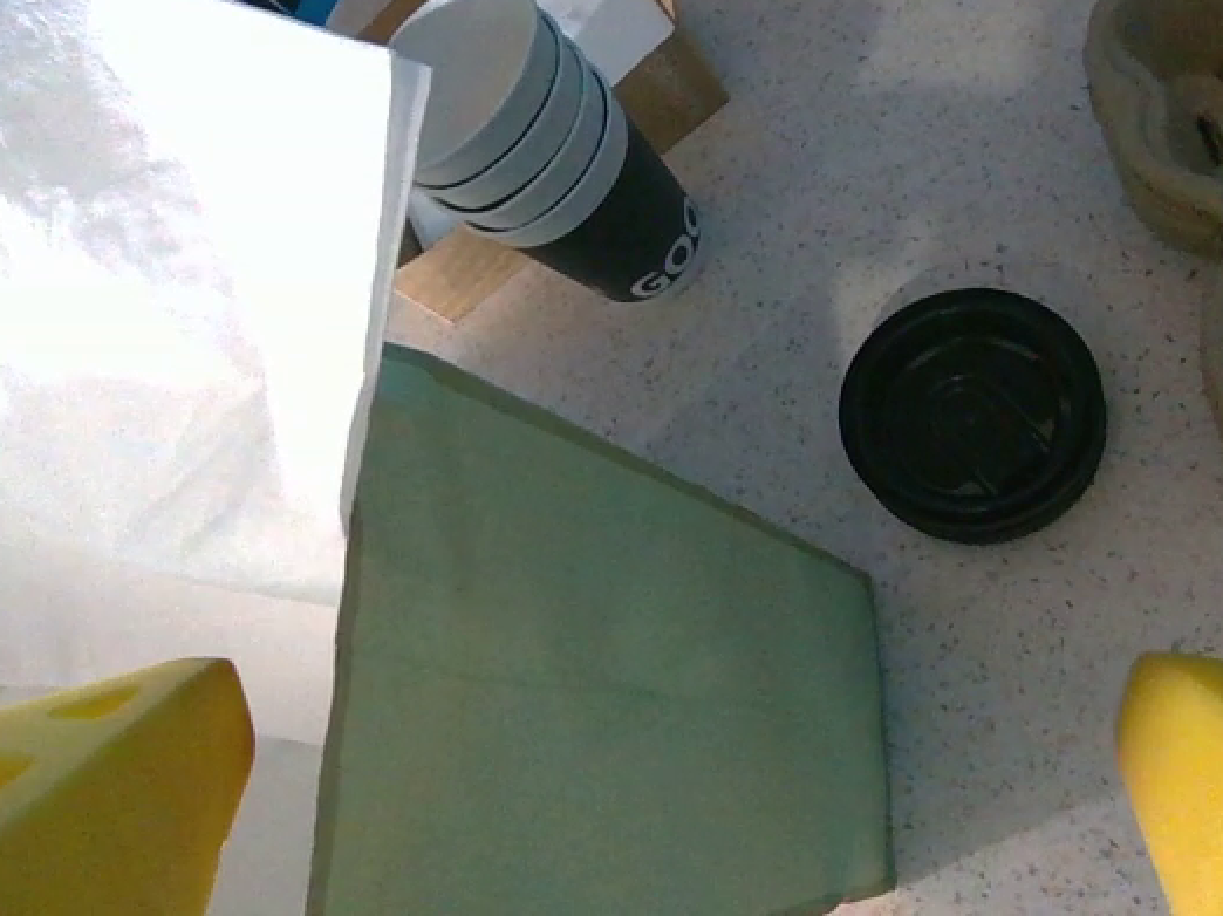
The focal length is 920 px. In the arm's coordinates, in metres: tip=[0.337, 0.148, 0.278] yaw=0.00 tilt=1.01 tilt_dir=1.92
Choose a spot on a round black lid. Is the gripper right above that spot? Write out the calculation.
Round black lid: at (973, 401)
Going straight down, the gripper lands at: (1065, 781)
Offset right in the picture ≈ -0.006 m
Offset up in the picture ≈ 0.127 m
Picture right, in the arm's axes = (cos(yaw), sin(yaw)) = (cos(0.00), sin(0.00)) = (1.000, 0.000)
Picture up, in the arm's axes = (-sin(yaw), cos(yaw)) = (0.000, 1.000)
Move = offset right × picture right + offset up × picture up = -0.006 × (1.000, 0.000) + 0.127 × (0.000, 1.000) = (-0.006, 0.127) m
Target = tip + move = (0.337, 0.148) + (-0.006, 0.127) = (0.331, 0.275) m
Length of the move = √((-0.006)² + 0.127²) = 0.127 m
Lined up (within 0.02 m)? 0.127 ≥ 0.02, so no
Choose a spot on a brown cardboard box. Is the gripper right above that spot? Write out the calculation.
Brown cardboard box: at (671, 94)
Going straight down, the gripper lands at: (1065, 781)
Offset right in the picture ≈ -0.129 m
Offset up in the picture ≈ 0.327 m
Picture right, in the arm's axes = (cos(yaw), sin(yaw)) = (cos(0.00), sin(0.00)) = (1.000, 0.000)
Picture up, in the arm's axes = (-sin(yaw), cos(yaw)) = (0.000, 1.000)
Move = offset right × picture right + offset up × picture up = -0.129 × (1.000, 0.000) + 0.327 × (0.000, 1.000) = (-0.129, 0.327) m
Target = tip + move = (0.337, 0.148) + (-0.129, 0.327) = (0.208, 0.475) m
Length of the move = √((-0.129)² + 0.327²) = 0.352 m
Lined up (within 0.02 m)? 0.352 ≥ 0.02, so no
